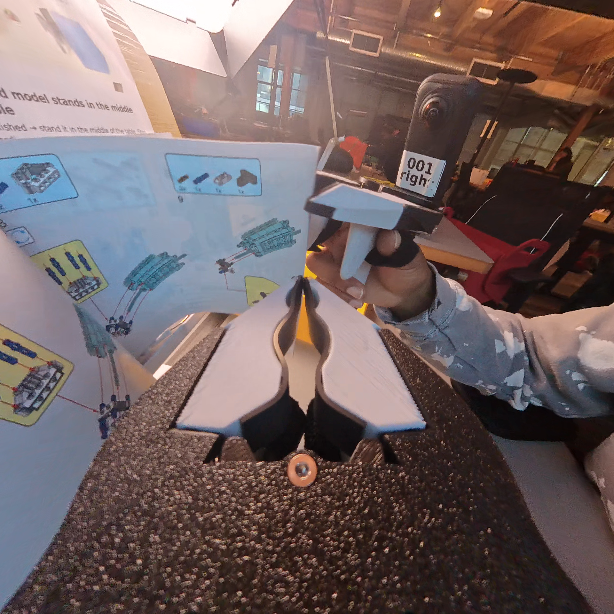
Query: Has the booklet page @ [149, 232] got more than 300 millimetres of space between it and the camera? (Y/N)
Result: N
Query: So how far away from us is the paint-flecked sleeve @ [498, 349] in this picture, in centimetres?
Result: 33.0 centimetres
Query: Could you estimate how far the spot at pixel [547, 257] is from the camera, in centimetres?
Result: 108.7 centimetres
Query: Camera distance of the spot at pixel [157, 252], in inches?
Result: 6.2 inches
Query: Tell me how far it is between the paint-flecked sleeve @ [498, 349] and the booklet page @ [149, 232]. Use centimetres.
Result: 39.4 centimetres
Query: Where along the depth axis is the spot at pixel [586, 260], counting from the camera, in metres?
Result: 3.626 metres
